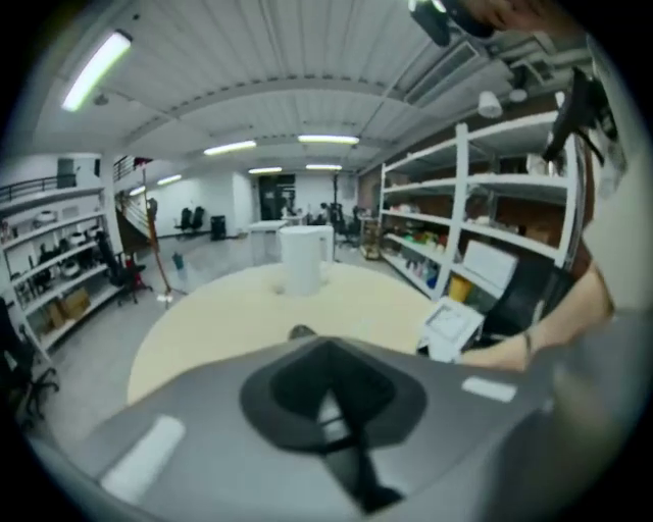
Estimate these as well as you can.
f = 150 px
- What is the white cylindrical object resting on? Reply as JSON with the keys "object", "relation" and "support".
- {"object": "white cylindrical object", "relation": "on", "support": "pale rounded table"}
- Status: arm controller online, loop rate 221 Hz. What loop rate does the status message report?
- The reported loop rate is 221 Hz.
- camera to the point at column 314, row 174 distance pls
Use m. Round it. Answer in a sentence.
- The point at column 314, row 174 has a depth from the camera of 5.5 m.
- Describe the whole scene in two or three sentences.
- A wide fisheye view shows a large indoor workspace with a rounded pale table in front of the camera and a white cylindrical object standing on it. White shelving units filled with assorted items line the left and right sides, and long bright lights hang from the ceiling. A person's arm reaches in from the right, and office chairs and more furniture are visible further back.
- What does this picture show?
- It shows a fisheye view of a workshop-like room with a pale rounded table, shelves on both sides and a person's arm at the right.
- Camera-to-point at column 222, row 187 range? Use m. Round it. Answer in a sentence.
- Measured from the camera, the point at column 222, row 187 is 3.9 m away.
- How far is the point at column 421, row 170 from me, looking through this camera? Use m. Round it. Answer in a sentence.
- Looking through the camera, the point at column 421, row 170 is about 2.1 m away.
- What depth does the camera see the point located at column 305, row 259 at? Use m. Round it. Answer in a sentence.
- The point located at column 305, row 259 has a depth from the camera of 0.5 m.
